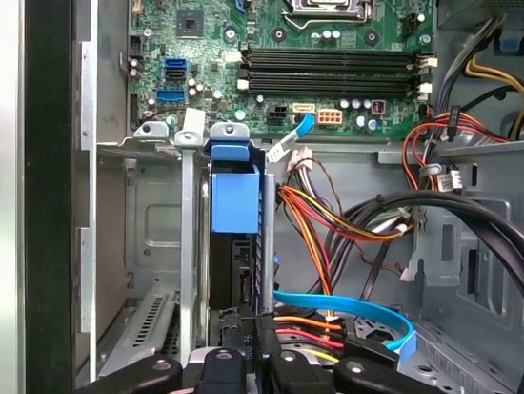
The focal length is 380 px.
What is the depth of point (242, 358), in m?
0.112
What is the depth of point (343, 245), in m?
0.268
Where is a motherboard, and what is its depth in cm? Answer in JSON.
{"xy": [255, 39], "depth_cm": 30.7}
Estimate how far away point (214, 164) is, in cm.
17.0
